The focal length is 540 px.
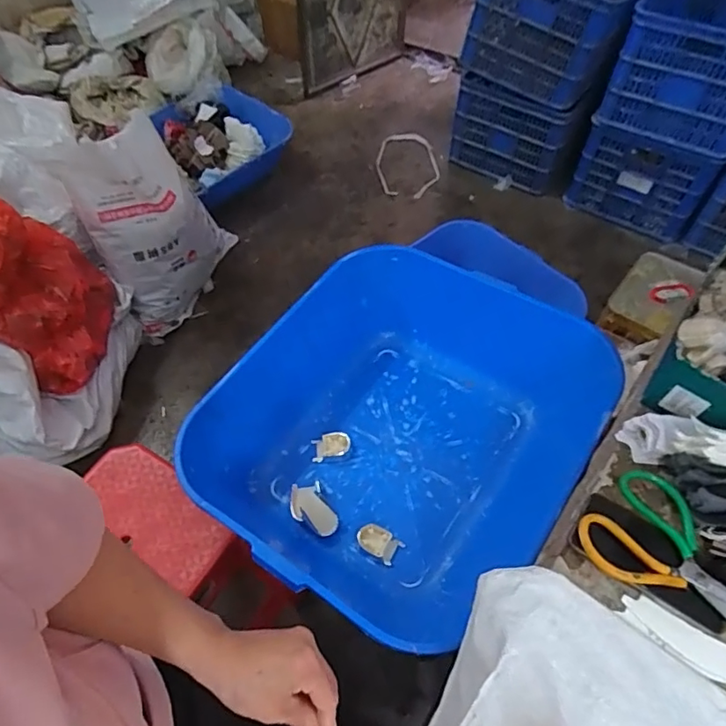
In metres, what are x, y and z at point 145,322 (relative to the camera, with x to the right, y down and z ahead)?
(-0.673, -0.119, 1.619)

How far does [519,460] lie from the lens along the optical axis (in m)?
0.942

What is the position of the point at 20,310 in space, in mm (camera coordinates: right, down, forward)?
(-799, -118, 1207)

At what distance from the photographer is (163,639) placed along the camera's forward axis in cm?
36.5

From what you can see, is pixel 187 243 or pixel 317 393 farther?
pixel 187 243

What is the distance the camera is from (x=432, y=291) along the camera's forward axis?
1034 millimetres

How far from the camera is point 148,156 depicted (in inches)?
57.51

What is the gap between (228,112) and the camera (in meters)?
2.081

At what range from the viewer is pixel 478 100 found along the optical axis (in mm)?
2095

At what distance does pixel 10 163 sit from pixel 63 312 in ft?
1.595

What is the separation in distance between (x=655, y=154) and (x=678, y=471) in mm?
1566

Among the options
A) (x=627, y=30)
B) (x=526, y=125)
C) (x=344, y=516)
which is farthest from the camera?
(x=526, y=125)

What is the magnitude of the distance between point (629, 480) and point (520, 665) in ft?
0.817

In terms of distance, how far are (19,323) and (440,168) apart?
1725 mm

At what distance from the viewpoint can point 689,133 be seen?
1751 millimetres

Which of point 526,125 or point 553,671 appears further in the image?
point 526,125

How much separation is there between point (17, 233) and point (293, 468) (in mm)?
872

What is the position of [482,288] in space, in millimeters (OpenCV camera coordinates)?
(211, -128, 1002)

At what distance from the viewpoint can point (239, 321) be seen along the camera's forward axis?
5.771ft

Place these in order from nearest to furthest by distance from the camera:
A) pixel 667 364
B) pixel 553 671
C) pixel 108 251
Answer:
pixel 553 671
pixel 667 364
pixel 108 251

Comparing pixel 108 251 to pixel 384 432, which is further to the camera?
pixel 108 251

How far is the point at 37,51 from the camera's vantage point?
2.111 metres

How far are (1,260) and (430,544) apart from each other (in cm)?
110.3
